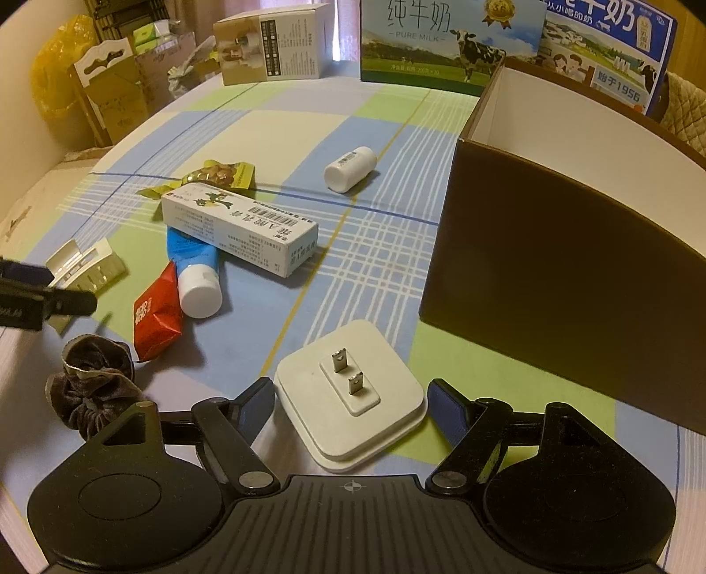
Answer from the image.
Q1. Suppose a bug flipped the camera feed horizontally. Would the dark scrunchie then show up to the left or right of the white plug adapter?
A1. right

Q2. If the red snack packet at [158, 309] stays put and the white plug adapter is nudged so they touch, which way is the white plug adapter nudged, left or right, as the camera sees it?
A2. left

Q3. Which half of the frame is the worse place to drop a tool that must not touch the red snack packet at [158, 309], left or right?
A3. left

